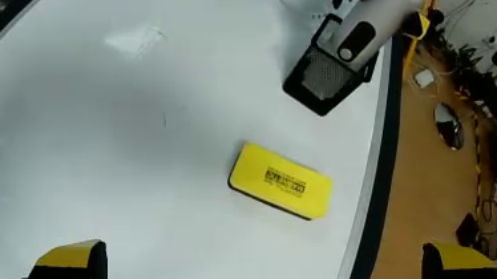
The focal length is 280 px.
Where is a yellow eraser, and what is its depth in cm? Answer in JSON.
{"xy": [262, 176], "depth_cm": 28.9}
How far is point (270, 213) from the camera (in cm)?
29.7
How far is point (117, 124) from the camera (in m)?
0.281
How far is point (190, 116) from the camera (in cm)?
31.5
